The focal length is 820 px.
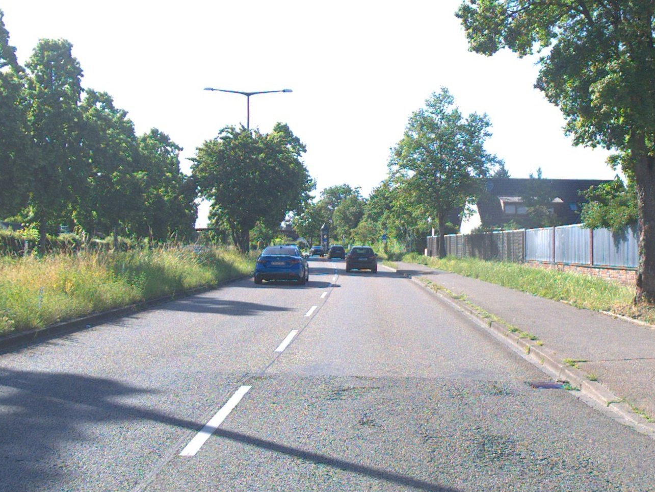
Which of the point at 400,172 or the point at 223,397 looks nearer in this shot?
the point at 223,397

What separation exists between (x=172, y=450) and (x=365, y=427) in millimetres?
1679

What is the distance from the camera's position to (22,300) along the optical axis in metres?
14.3

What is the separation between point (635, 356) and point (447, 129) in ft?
159

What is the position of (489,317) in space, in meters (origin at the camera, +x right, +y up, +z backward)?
(3.40, -1.44, -17.15)

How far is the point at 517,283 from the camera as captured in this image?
89.1 feet

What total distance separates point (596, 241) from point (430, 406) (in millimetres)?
25178

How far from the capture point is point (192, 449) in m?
6.29

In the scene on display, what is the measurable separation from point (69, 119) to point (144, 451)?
55.8 metres

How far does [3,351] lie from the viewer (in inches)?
461

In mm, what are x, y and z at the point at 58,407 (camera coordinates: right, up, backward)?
(-2527, -1453, -7979)

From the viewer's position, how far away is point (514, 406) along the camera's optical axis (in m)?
8.25

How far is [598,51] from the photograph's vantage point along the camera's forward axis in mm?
14309

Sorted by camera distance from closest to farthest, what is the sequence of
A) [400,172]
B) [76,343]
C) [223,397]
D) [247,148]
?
[223,397] < [76,343] < [247,148] < [400,172]

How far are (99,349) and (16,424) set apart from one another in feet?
17.2

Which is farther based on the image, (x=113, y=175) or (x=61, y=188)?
(x=113, y=175)

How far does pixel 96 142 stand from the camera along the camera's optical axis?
5937cm

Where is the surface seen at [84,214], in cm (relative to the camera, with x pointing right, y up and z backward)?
(-1806, 225, -6287)

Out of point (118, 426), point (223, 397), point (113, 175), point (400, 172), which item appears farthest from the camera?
point (113, 175)

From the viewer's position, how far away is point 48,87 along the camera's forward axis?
58601mm

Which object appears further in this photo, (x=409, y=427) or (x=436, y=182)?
(x=436, y=182)

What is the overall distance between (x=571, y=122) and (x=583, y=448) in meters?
10.1

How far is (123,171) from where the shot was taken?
2845 inches
